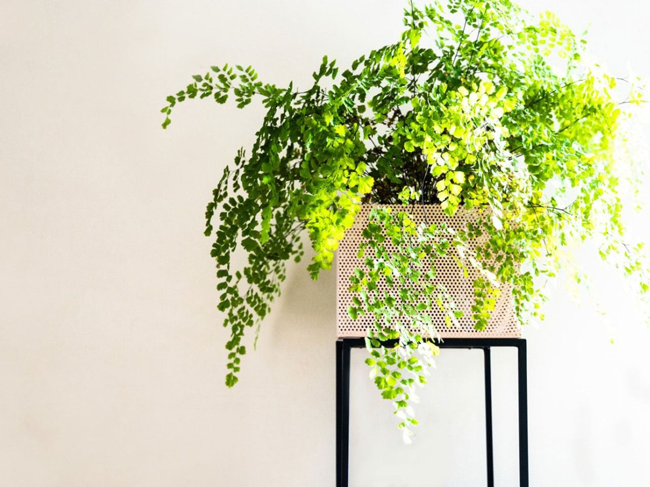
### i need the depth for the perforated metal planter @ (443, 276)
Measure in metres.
I'd say 1.28 m.

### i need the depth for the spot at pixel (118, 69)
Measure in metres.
I'd say 1.65 m.

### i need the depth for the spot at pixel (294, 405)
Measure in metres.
I'd say 1.56 m.

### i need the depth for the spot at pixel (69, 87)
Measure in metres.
I'd say 1.66 m.

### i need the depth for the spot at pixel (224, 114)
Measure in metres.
I'd say 1.63 m.

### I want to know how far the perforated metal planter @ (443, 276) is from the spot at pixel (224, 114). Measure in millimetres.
About 546 mm apart.

